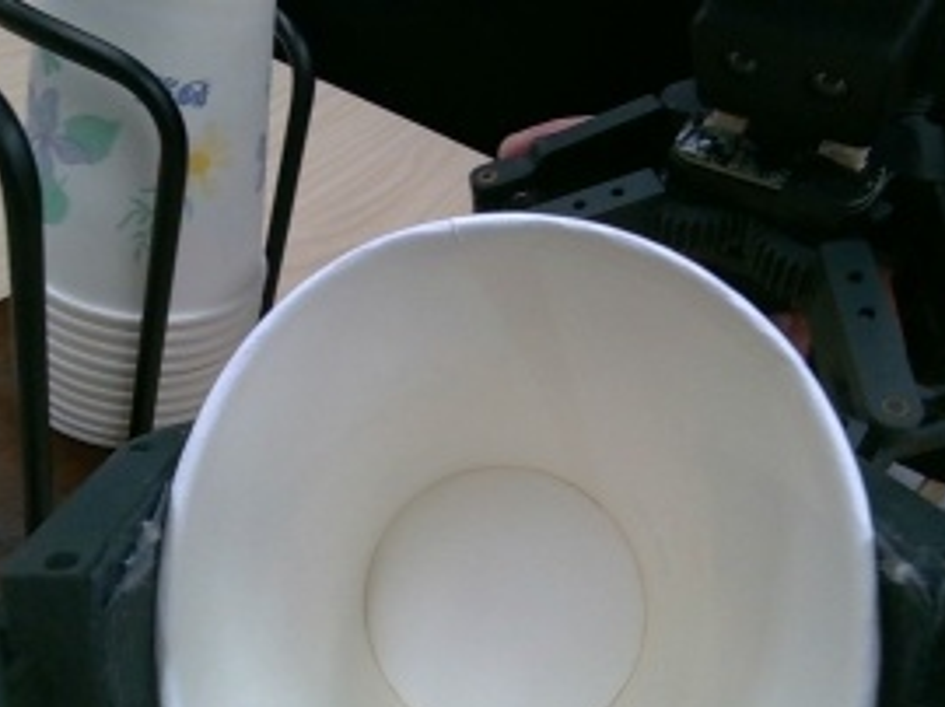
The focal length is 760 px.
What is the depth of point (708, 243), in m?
0.19
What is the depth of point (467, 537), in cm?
11.2
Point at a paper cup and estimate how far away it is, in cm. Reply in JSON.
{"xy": [516, 579], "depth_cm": 11.0}
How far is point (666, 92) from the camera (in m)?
0.20
